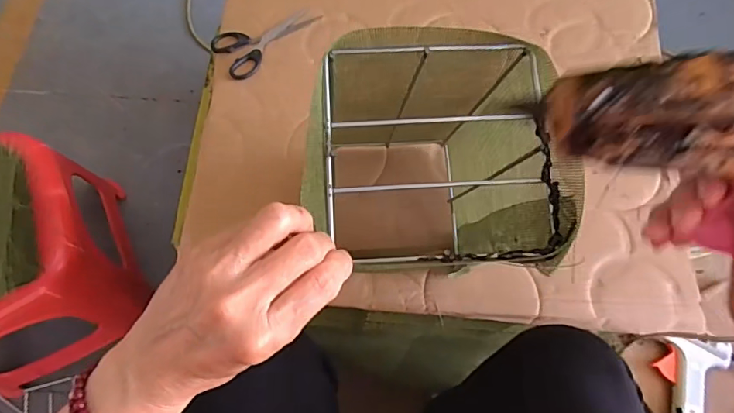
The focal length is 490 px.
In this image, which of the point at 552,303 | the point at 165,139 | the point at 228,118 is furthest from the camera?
the point at 165,139

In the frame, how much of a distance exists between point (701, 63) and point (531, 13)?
49.9cm

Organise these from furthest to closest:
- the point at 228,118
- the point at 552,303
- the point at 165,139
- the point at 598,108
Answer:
1. the point at 165,139
2. the point at 228,118
3. the point at 552,303
4. the point at 598,108

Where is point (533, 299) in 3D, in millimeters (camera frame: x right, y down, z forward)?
(175, 97, 541)

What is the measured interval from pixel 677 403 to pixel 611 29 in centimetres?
57.4

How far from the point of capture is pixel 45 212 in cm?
59.5

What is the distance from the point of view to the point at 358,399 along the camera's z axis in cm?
79.2

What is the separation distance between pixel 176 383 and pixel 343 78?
0.765ft

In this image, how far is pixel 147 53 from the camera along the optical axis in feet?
3.338

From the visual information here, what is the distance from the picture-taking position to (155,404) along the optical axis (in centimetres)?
26.4

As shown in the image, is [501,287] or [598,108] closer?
[598,108]

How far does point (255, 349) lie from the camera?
9.05 inches

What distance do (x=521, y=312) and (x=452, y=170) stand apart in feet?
0.550

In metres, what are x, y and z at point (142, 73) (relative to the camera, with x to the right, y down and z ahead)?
(-0.485, -0.287, 1.003)

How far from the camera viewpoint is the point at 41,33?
1.027 m

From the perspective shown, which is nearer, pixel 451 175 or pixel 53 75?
pixel 451 175

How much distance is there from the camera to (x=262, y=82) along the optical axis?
0.620m

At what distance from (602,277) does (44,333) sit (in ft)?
3.001

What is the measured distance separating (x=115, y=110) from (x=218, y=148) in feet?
1.748

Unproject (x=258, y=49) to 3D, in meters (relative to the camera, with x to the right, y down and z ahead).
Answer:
(-0.145, -0.208, 0.627)

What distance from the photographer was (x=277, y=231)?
0.245 meters

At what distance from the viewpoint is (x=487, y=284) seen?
541 mm
